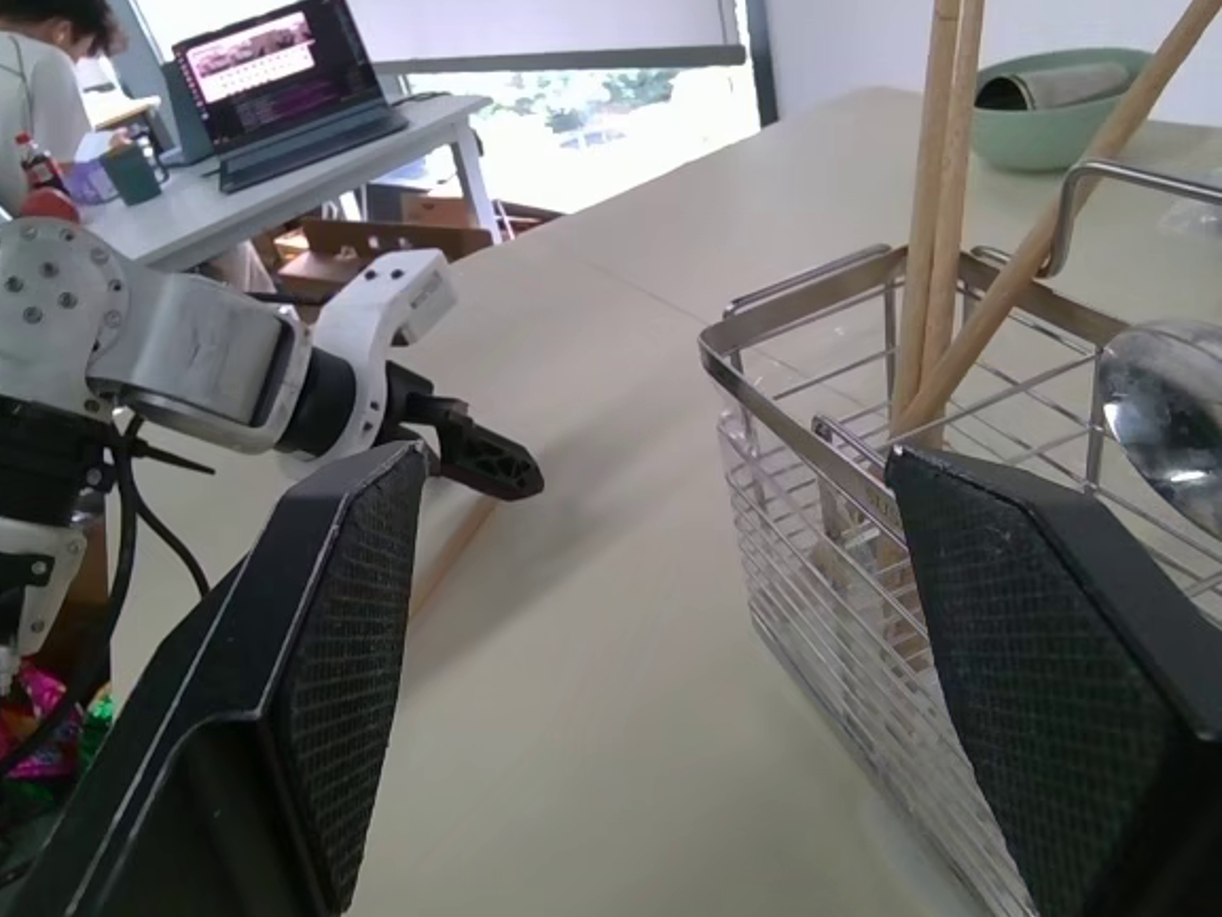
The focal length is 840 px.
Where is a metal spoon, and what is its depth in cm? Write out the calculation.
Location: (1163, 365)
Edges: (1159, 322), (1159, 494)
Size in the image = 494 - 322 = 172 px
Actual size ≈ 3.5 cm
Depth = focal length × actual size / size in the image = 840 × 3.5 / 172 = 17.1 cm
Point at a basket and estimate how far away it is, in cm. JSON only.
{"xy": [805, 439], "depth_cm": 21.6}
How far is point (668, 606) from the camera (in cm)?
36.4
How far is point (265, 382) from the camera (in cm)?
32.0
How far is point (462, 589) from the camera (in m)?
0.407
